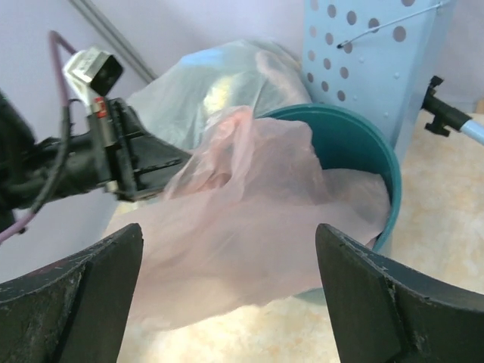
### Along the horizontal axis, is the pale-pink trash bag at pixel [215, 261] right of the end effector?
no

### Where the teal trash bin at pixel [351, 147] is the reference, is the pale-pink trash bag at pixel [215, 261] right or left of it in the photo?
left

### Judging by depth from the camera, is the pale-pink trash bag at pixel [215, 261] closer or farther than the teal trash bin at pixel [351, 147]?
closer

